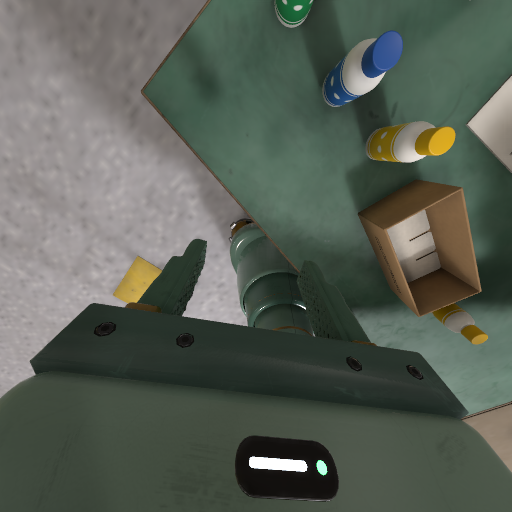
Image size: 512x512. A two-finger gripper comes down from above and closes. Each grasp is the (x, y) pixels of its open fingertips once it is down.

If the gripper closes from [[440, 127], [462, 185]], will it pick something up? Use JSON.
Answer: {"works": false, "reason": "slips"}

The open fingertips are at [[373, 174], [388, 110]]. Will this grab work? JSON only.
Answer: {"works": false, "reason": "misses"}

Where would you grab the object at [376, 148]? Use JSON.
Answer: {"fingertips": [[405, 172], [423, 108]]}

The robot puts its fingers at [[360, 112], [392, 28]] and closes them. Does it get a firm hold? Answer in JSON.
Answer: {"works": true}

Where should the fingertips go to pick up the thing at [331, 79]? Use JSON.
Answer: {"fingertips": [[352, 31], [374, 101]]}

